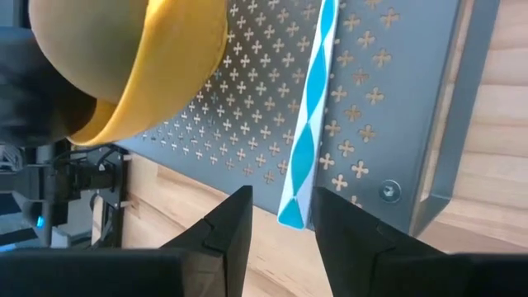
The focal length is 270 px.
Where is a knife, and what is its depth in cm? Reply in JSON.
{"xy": [313, 116], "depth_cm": 12.2}
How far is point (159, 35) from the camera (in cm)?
9.6
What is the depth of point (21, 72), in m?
0.118
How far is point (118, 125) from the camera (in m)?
0.118
